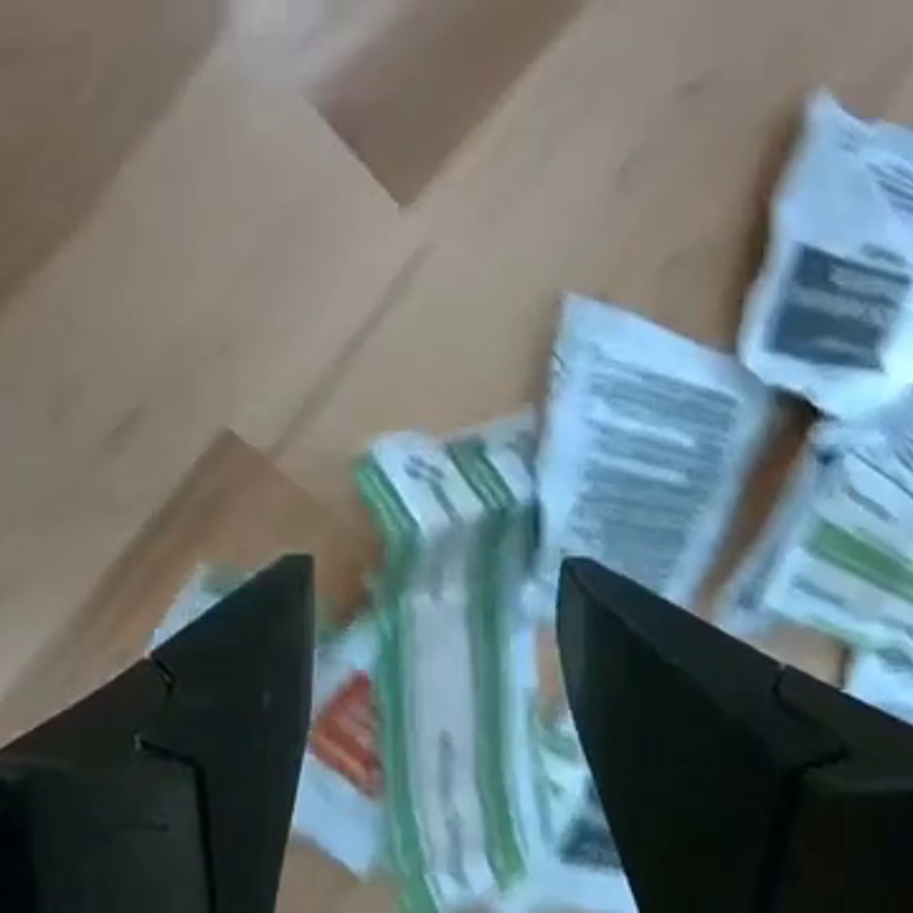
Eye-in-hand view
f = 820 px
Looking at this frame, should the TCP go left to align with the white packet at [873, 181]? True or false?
False.
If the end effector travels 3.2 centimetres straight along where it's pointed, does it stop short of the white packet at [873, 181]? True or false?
True.
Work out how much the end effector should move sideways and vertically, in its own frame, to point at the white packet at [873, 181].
8.4 centimetres right, then 5.3 centimetres up.
